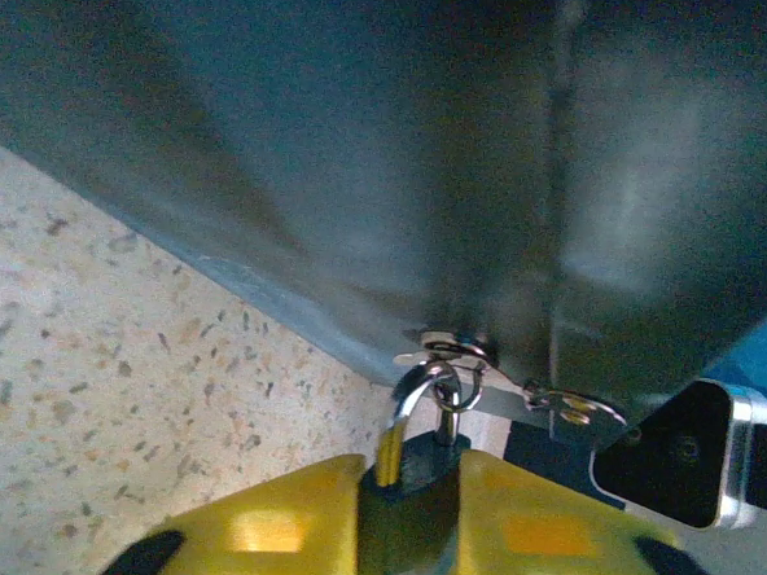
Check whether the padlock seen at x=406, y=549 sits less than 30 mm away from the jaw tips. Answer: yes
My fingers vs the silvery shackle seen at x=412, y=394: how far apart, left to right (millimeters)? Answer: right 1 mm
Up-down offset from the TCP line to the silvery shackle seen at x=412, y=394, per the wrist camera (millimeters)? Answer: up 18 mm
